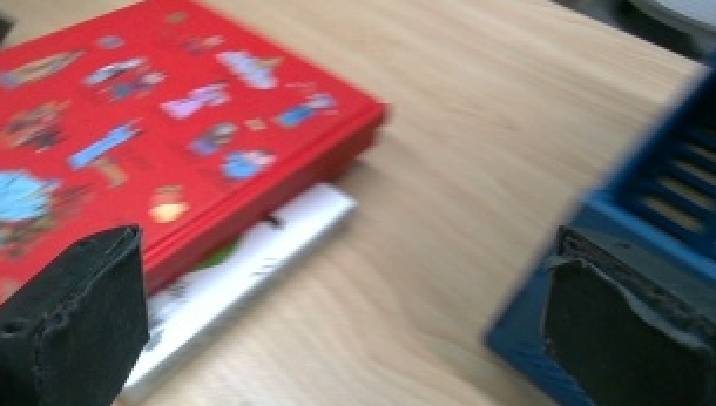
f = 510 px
From the look of it, the spot at pixel 252,3 is 38 centimeters from the camera.
In this image, the depth of the spot at pixel 34,99 is roughly 23 centimeters.
From the look of it, the spot at pixel 529,273 is 19 centimeters from the camera.
The picture puts the spot at pixel 348,205 at a depth of 24 centimeters.
